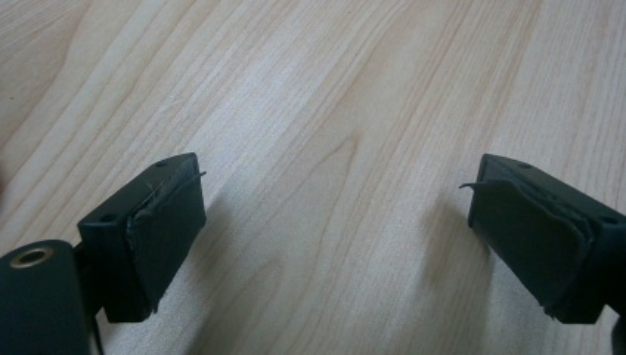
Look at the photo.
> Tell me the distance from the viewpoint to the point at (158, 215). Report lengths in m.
0.068 meters
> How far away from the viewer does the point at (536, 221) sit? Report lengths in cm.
6.6 centimeters
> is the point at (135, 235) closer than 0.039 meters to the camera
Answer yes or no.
No
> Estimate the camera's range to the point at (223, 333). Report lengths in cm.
8.8 centimeters
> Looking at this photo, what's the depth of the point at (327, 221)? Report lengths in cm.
10.1 centimeters
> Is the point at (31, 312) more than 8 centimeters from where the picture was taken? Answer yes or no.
No
